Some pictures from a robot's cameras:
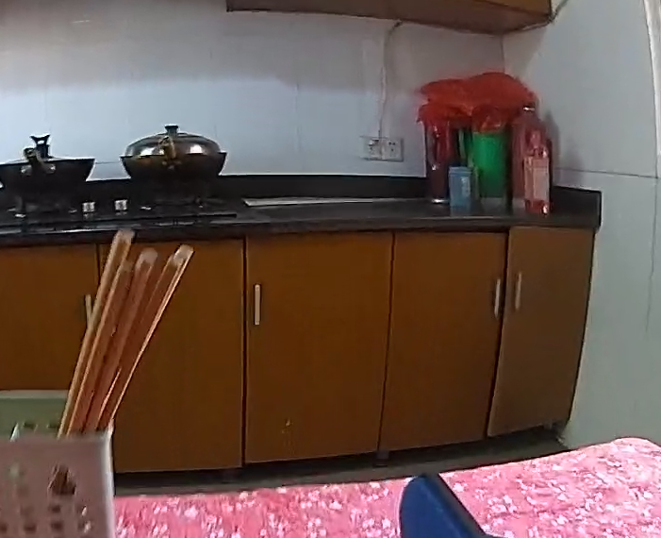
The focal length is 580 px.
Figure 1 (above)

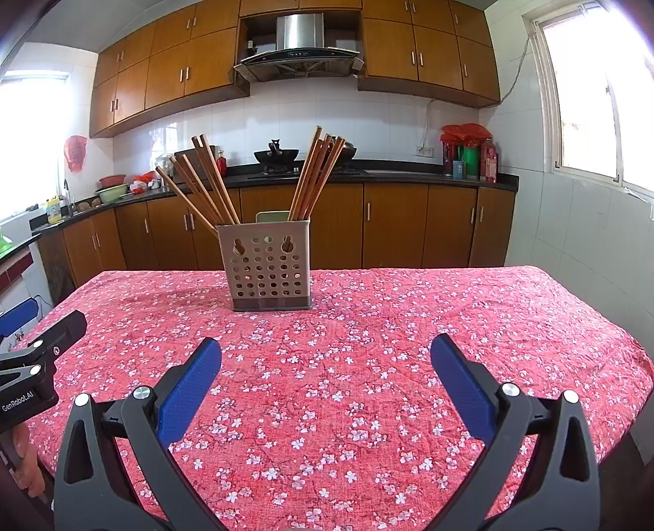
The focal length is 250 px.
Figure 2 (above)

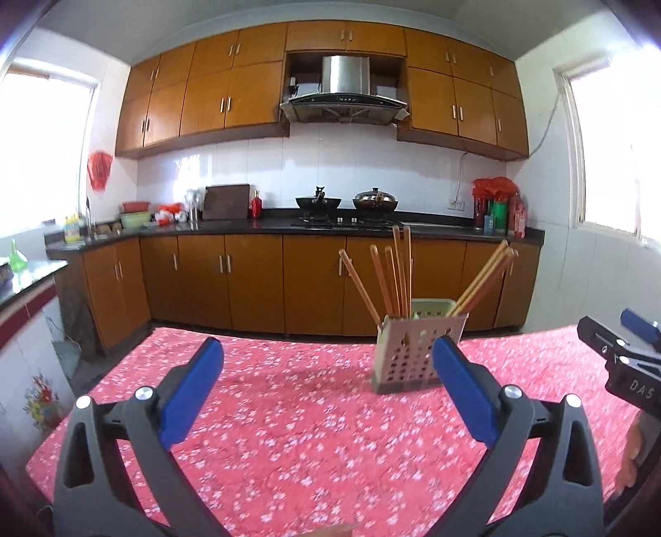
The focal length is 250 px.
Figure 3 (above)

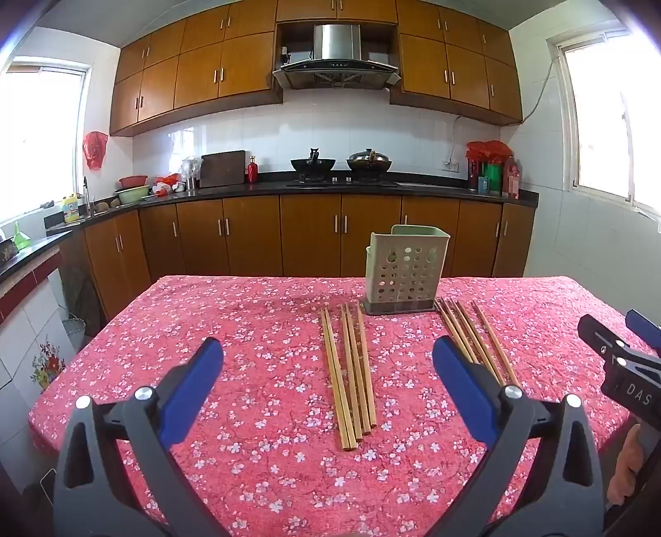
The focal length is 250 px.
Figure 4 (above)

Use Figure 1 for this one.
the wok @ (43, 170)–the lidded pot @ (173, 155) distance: 37 cm
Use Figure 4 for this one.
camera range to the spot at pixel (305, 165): 160 cm
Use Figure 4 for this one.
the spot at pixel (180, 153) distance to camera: 189 cm
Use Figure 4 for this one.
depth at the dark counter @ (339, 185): 154 cm
